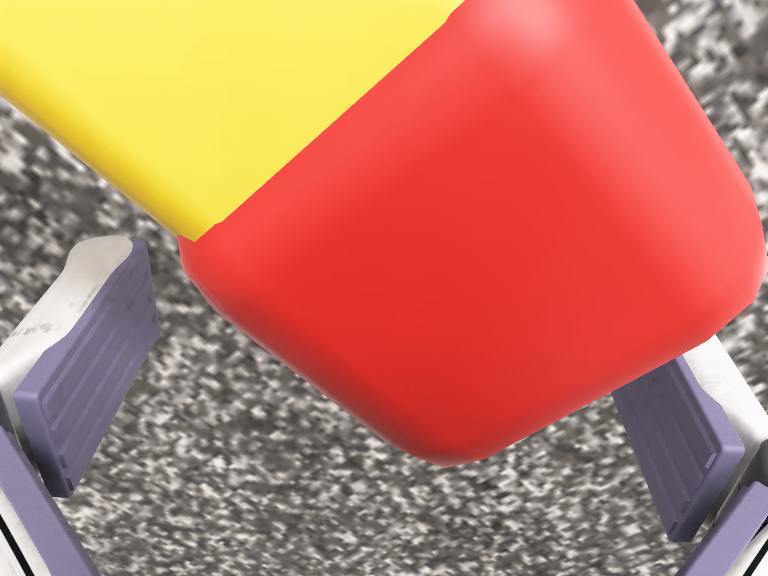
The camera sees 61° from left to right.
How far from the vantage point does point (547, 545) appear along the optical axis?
0.366 meters

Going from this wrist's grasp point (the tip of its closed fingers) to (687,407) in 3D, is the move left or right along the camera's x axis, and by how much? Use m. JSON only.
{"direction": "right", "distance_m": 0.048}

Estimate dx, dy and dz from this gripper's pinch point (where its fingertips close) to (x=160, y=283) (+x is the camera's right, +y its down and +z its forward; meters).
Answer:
(-0.093, -0.005, 0.133)

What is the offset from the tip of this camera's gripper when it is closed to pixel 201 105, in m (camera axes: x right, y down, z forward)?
(-0.011, -0.014, -0.100)

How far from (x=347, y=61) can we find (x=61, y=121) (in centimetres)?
1.7

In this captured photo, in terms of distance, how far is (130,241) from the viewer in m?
0.126

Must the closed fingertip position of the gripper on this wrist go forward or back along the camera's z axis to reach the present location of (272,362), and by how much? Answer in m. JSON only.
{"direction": "forward", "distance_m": 0.156}

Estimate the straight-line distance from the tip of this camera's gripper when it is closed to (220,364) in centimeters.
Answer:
17.7

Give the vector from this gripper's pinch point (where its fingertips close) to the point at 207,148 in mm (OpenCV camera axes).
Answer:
(-11, -12, -98)

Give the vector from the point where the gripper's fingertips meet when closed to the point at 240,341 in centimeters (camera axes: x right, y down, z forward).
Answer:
(-6.4, 2.0, 14.9)

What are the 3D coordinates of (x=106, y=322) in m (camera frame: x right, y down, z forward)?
(-0.048, 0.006, 0.112)

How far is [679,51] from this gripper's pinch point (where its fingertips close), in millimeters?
145

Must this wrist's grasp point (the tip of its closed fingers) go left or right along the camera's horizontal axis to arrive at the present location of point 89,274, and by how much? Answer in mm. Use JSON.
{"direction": "left", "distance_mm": 53}

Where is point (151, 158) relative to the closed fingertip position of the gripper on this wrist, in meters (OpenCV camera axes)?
(-0.014, -0.011, -0.098)

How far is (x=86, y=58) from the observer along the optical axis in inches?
1.38

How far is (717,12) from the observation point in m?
0.203

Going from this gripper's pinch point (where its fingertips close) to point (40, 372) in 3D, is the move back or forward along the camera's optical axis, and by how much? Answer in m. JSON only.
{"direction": "back", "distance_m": 0.040}

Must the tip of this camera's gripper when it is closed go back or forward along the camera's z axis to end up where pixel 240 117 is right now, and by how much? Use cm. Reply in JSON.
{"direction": "back", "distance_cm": 10.0}
